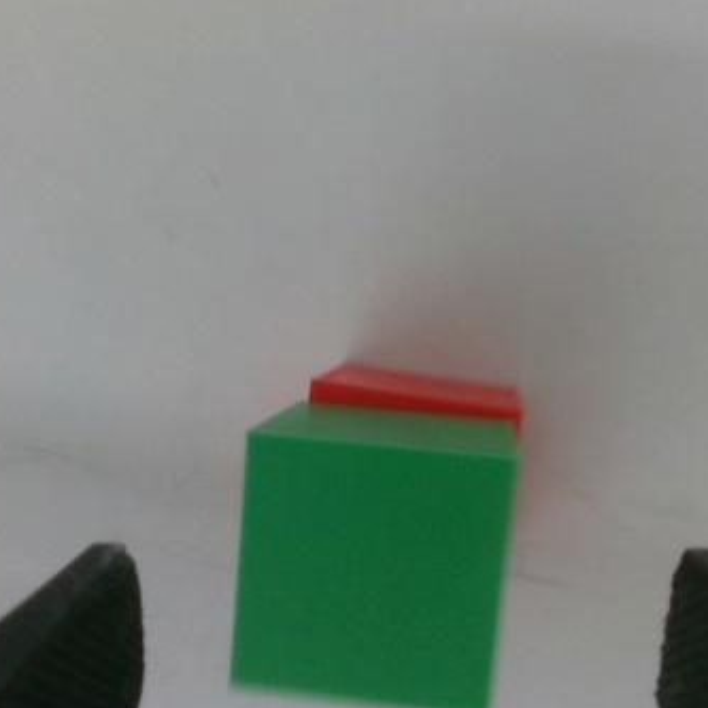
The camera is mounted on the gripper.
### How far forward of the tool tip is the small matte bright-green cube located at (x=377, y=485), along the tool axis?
4.4 centimeters

